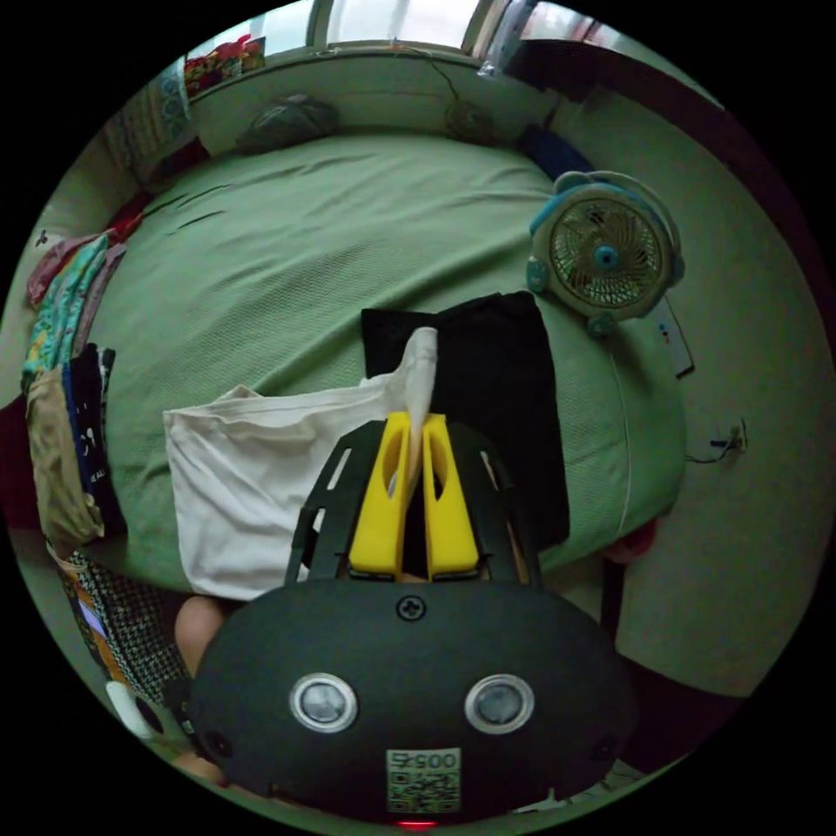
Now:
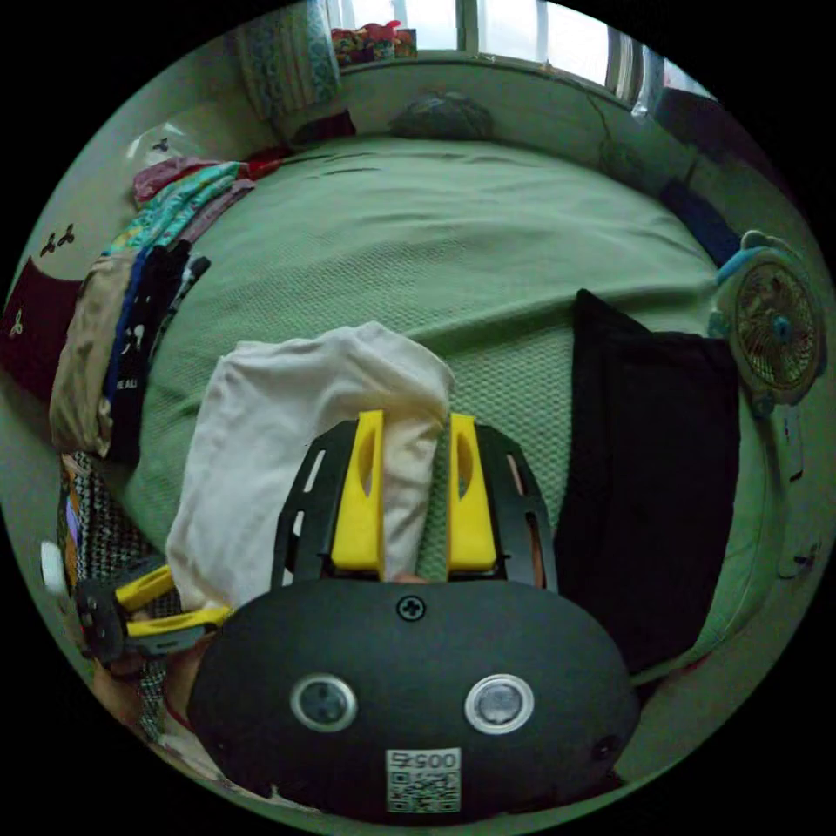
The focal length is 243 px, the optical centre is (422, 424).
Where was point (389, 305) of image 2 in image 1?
[249, 361]
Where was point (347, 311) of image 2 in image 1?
[225, 373]
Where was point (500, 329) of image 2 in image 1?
[316, 359]
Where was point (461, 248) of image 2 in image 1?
[289, 293]
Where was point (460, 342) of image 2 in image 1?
[293, 377]
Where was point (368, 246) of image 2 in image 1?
[226, 313]
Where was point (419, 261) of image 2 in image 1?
[261, 316]
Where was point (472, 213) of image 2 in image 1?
[297, 251]
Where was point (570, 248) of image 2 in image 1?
[378, 257]
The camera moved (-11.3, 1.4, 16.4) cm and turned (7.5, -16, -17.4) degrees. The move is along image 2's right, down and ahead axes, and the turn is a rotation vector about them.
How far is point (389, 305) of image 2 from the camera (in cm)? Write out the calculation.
In image 1: (249, 361)
Lens distortion: too large to triangulate
Estimated depth: about 26.5 cm
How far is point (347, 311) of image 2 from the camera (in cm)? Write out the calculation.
In image 1: (225, 373)
Lens distortion: too large to triangulate
Estimated depth: about 26.6 cm
